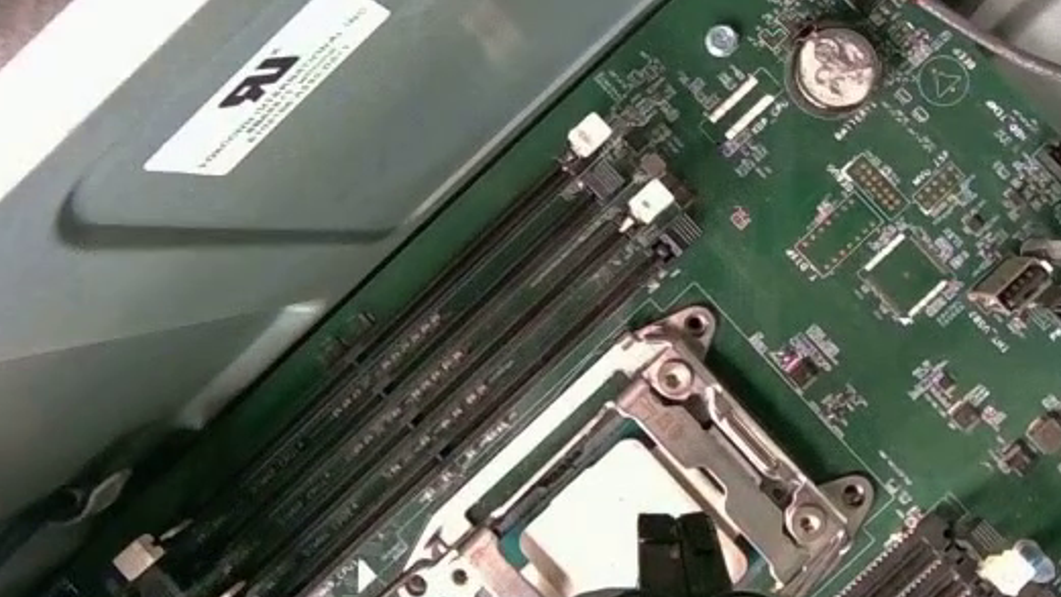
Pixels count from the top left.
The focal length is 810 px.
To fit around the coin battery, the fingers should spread 2.1 cm.
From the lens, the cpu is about 18.8 cm away.
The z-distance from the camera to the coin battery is 19.2 cm.
